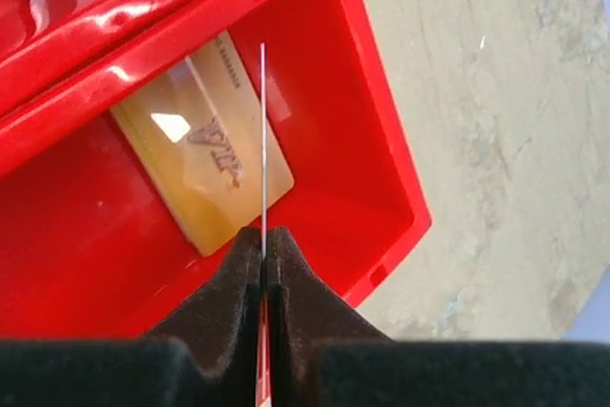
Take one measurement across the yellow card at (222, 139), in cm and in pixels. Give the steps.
Actual span ~ 5.4 cm
Opposite edges: (154, 181), (261, 116)
Span in pixels = sqrt((261 - 154)**2 + (181 - 116)**2) = 125 px
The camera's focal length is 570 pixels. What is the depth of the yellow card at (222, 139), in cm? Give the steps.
Distance from the camera = focal length * actual span / span in pixels = 570 * 5.4 / 125 = 24.6 cm
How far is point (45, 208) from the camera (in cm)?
20.5
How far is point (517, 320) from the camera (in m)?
0.433
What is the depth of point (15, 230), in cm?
20.1
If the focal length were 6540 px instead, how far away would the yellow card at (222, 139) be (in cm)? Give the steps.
Distance from the camera = focal length * actual span / span in pixels = 6540 * 5.4 / 125 = 282.5 cm
